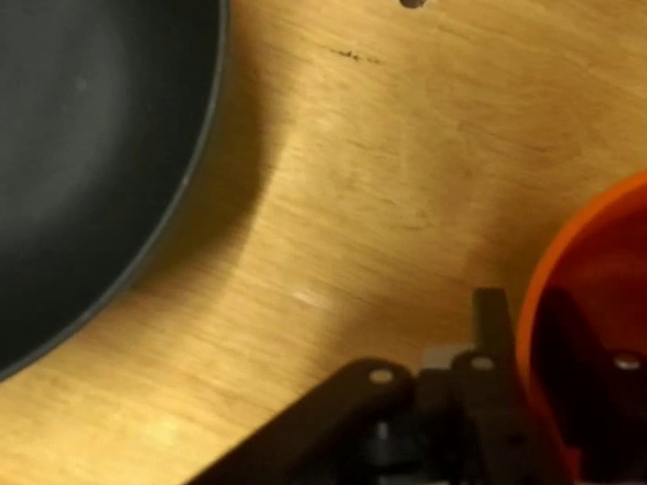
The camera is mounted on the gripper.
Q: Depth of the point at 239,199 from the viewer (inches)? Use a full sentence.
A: From where the picture was taken, the point at 239,199 is about 8.3 in away.
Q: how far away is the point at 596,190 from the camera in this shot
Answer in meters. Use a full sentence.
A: The camera sees the point at 596,190 at a depth of 0.205 m.
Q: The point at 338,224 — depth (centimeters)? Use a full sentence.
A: The point at 338,224 is at a depth of 20.9 cm.
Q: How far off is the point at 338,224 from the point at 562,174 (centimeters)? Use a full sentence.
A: A string stretched from the point at 562,174 to the point at 338,224 would measure 7.0 cm.
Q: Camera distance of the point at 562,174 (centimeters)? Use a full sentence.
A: Along the camera's viewing axis, the point at 562,174 is 20.5 cm out.
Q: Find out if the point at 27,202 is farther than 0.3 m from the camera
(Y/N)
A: N
